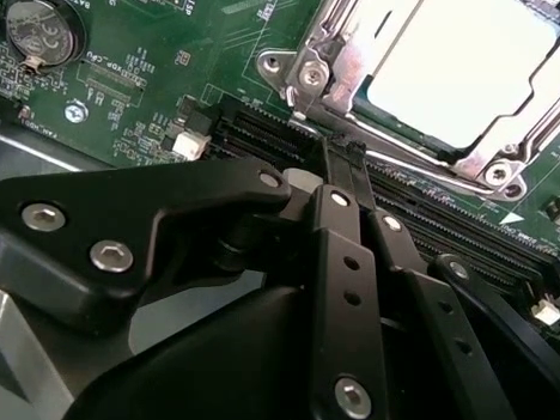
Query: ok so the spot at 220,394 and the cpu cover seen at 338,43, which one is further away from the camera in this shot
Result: the cpu cover seen at 338,43
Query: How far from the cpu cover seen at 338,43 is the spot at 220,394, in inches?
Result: 4.1in
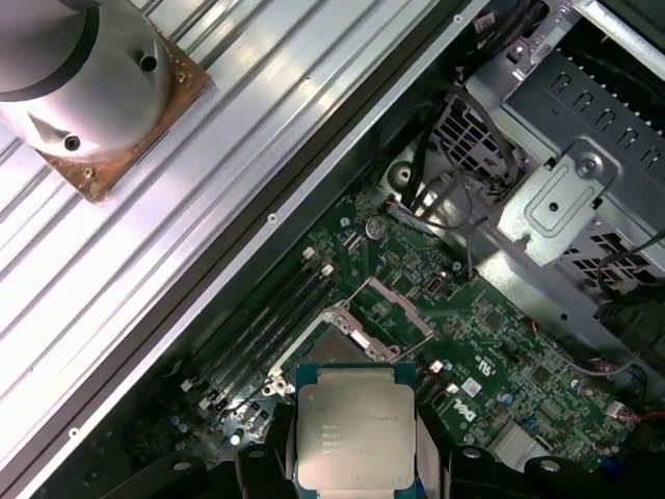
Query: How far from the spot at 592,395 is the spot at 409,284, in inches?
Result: 6.9in
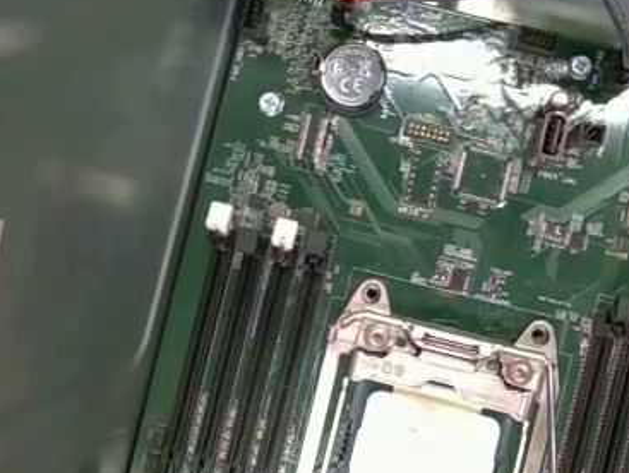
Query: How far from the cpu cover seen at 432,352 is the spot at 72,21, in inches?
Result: 5.4in
